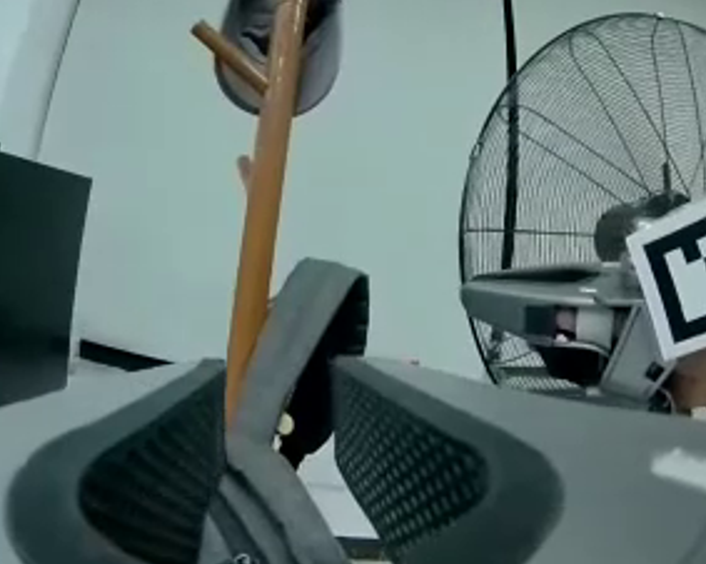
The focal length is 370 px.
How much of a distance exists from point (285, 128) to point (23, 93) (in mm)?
1308

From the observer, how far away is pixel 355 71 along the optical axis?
116.4 cm

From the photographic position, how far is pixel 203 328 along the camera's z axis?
1.19 meters

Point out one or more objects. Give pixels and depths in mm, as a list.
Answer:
- coat rack (280, 96): 314 mm

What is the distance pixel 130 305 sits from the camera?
115.0 cm

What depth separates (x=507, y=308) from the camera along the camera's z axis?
0.25 meters

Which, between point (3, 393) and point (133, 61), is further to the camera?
point (133, 61)

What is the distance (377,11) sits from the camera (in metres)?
1.15

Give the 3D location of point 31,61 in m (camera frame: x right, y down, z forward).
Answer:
(-1.130, -0.732, 0.861)

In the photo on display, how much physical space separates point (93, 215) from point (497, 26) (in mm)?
1668

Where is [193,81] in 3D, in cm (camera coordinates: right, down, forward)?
(-54.0, -68.1, 108.3)

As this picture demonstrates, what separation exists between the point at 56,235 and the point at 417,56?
4.101 ft

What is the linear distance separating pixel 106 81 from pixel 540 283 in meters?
1.46

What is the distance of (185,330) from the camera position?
46.62 inches

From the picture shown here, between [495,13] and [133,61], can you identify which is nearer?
[133,61]

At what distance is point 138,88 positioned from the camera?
1.06 m

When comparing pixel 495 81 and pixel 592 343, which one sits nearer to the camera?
pixel 592 343

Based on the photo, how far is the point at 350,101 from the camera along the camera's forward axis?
1174mm
